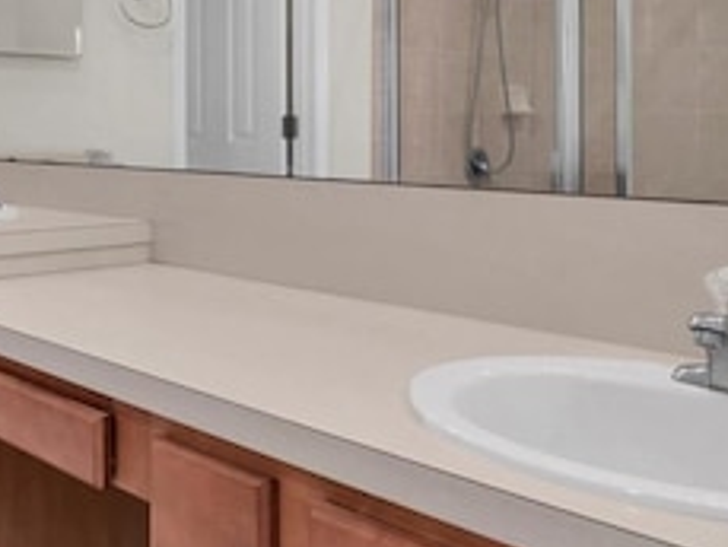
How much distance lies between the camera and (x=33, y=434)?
1.30 metres

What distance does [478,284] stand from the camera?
1442mm

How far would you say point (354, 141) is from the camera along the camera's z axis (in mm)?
1572

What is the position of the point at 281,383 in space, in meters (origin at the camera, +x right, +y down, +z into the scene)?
(-0.09, 0.11, 1.07)

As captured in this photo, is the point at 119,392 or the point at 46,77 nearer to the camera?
the point at 119,392

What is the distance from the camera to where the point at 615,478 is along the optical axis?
0.79 m

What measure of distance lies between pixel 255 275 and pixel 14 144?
955mm

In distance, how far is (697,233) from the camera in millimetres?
1234

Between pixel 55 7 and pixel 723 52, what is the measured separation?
1533 millimetres

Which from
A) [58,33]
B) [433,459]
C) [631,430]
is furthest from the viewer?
[58,33]

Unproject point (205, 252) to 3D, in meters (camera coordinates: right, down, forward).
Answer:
(-0.28, -0.04, 1.85)

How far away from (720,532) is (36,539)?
4.65 ft

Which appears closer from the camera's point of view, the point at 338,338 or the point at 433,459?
the point at 433,459

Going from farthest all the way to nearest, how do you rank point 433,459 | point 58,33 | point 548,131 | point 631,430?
point 58,33 > point 548,131 > point 631,430 > point 433,459

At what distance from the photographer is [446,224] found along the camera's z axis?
1471 mm

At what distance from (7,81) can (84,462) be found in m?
1.45

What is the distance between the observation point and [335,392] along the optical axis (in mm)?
1042

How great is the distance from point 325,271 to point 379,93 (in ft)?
0.98

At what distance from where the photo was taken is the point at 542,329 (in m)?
1.38

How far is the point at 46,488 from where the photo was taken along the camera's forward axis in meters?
1.85

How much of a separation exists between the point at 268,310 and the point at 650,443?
57 centimetres

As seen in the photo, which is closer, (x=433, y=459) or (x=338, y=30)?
(x=433, y=459)

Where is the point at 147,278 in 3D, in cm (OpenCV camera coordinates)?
(-36, 1, 174)
